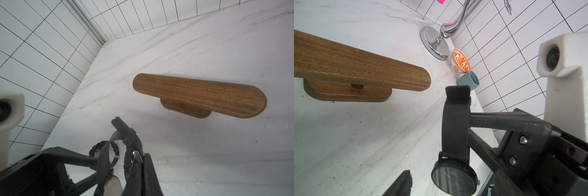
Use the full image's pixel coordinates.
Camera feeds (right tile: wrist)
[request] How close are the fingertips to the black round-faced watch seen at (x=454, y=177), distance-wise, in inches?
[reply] That's about 0.7 in.
